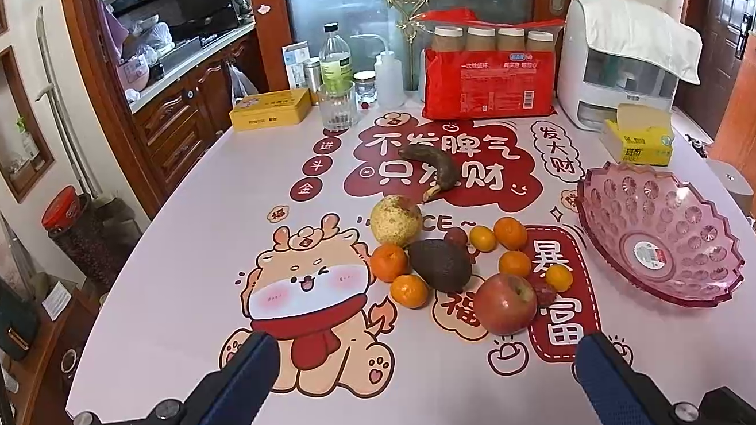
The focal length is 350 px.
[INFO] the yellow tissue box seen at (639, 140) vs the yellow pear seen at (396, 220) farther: yellow tissue box
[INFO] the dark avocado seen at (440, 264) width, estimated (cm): 6
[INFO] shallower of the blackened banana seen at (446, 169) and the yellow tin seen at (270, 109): blackened banana
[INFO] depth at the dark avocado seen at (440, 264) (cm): 39
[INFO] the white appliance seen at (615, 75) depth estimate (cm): 59
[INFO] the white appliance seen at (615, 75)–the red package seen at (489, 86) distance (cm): 27
